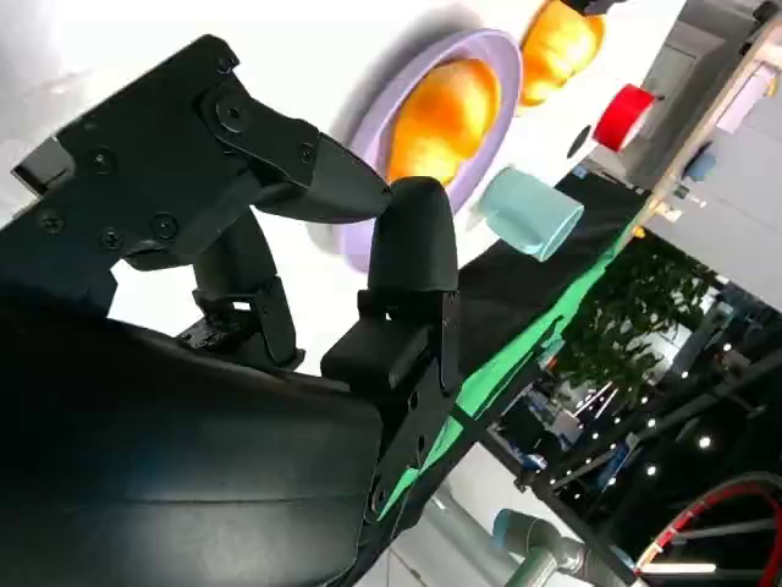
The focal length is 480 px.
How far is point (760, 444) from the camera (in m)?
4.738
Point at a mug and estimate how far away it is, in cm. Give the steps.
Pixel: (530, 214)
Edges: (509, 244), (544, 183)
Span in the image = √((544 - 509)² + (244 - 183)²) = 70 px
Real span ≈ 8.2 cm
Distance from the camera = focal length · real span / span in the image = 480 · 8.2 / 70 = 56.2 cm
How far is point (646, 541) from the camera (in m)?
5.166
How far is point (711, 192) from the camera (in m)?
2.224
